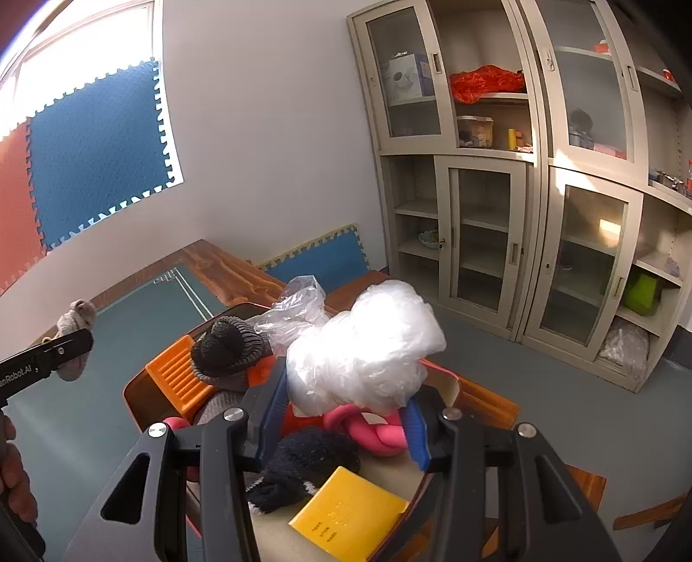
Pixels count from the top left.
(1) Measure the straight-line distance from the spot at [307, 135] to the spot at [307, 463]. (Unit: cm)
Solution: 116.0
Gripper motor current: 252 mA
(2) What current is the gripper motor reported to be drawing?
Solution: 252 mA
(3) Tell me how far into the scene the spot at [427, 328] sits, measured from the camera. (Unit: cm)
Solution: 8.5
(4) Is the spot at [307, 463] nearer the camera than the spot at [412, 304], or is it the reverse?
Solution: spot at [412, 304]
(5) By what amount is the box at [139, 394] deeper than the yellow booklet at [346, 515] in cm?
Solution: 9.5
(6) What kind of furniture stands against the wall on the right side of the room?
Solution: Tall, pale cabinets with glass-paned doors and open shelves stand there.
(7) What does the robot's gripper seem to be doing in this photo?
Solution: Picking up or placing a plastic bag
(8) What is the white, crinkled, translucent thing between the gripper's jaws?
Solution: It looks like a bunched-up plastic bag.
